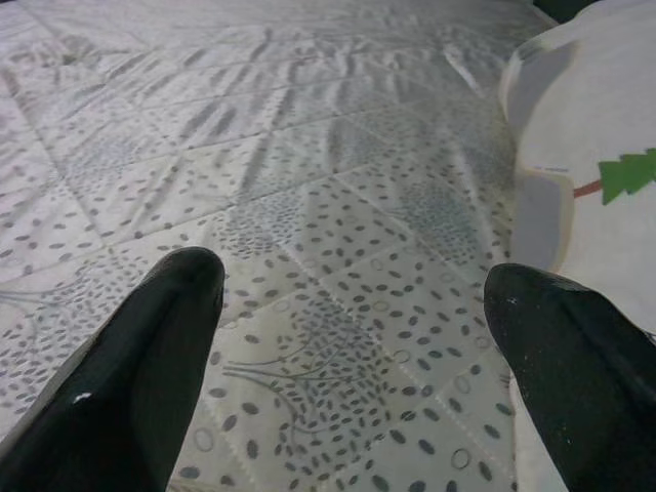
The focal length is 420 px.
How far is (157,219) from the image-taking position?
1.030 ft

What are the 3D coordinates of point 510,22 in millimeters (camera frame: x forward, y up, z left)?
(978, 519, -420)

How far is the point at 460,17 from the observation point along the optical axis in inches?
37.82

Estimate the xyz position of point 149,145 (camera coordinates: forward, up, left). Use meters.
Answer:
(0.397, 0.094, 0.171)

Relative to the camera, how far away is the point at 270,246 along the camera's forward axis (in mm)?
302

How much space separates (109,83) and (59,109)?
8.0 centimetres

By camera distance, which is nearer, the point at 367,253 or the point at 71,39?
the point at 367,253

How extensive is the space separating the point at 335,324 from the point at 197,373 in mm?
172

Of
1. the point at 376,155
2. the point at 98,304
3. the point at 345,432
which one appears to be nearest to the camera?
the point at 345,432

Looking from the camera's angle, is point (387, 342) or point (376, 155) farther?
point (376, 155)

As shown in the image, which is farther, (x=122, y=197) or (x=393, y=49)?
(x=393, y=49)

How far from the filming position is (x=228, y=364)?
22.8cm

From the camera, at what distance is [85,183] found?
1.114 ft

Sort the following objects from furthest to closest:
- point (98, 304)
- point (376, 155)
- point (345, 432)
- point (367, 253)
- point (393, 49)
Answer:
point (393, 49) → point (376, 155) → point (367, 253) → point (98, 304) → point (345, 432)

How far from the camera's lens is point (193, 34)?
0.671 meters

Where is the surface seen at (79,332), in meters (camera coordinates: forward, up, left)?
(0.235, -0.049, 0.141)

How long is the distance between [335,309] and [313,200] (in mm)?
119

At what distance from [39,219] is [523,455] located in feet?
1.119

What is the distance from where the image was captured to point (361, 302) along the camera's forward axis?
271 mm

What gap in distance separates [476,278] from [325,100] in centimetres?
31.6

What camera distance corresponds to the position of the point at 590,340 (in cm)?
6.6

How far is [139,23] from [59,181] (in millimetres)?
483

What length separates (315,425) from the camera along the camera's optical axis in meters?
0.208
